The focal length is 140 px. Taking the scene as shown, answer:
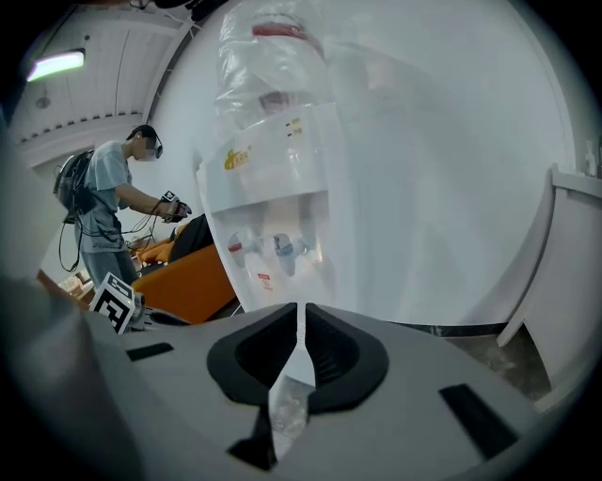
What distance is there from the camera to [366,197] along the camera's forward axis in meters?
0.425

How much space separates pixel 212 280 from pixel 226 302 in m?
0.172

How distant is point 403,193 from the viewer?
0.374 meters

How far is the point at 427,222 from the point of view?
0.367m

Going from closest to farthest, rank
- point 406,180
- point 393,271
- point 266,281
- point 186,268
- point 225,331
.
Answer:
point 225,331 < point 266,281 < point 406,180 < point 393,271 < point 186,268

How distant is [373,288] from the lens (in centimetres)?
51.9

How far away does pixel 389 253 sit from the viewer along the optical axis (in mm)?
450

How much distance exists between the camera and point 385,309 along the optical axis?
0.529 meters

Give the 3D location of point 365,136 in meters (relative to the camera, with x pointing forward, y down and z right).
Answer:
(0.362, -0.310, 0.193)

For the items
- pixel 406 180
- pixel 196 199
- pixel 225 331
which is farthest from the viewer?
pixel 196 199

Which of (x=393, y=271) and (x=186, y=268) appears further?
(x=186, y=268)

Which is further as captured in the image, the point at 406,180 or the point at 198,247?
the point at 198,247

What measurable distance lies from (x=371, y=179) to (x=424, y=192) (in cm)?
17.3

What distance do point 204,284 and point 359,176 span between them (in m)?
0.865

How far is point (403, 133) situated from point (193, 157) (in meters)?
1.422

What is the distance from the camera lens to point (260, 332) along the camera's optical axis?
0.206 feet

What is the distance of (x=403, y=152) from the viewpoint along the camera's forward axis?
333 millimetres

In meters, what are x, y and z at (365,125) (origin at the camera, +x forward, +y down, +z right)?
(0.350, -0.346, 0.193)

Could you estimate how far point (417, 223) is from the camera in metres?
0.383

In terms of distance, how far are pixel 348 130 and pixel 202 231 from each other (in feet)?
2.908

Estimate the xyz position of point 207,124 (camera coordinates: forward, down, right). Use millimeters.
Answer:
(728, -795, -665)

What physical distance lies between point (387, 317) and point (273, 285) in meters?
0.575

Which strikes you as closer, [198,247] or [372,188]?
[372,188]
